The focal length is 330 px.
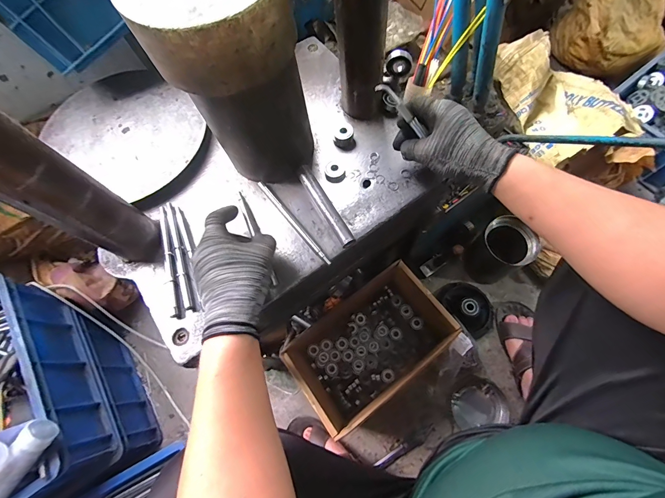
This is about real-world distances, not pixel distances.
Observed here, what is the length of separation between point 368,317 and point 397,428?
0.842 feet

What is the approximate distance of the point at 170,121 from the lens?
525 millimetres

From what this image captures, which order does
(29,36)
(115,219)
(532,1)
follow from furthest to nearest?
1. (532,1)
2. (29,36)
3. (115,219)

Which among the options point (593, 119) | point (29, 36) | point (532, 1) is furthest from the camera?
point (532, 1)

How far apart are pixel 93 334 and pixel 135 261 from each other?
0.48 m

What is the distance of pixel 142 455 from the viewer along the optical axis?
0.74 meters

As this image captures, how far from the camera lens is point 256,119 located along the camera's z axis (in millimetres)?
376

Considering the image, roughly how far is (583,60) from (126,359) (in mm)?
1608

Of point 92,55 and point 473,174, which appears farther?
point 92,55

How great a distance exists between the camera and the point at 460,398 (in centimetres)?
77.0

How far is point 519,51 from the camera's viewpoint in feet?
2.50

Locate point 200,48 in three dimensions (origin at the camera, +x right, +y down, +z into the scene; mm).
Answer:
(-107, -165, 266)

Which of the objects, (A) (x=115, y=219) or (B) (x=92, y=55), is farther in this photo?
(B) (x=92, y=55)

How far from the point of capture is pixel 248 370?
0.33 m

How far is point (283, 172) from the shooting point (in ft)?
1.55

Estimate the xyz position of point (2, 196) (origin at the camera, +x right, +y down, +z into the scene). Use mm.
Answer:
(-291, -47, 299)

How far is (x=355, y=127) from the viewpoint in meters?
0.52

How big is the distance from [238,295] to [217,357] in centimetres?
6.1

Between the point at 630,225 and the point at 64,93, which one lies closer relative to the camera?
the point at 630,225

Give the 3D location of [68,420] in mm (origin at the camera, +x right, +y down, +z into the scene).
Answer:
(-470, 305, 614)

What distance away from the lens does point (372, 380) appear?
76.1cm

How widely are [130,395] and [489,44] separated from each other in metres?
1.02

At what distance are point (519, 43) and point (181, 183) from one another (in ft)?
2.78
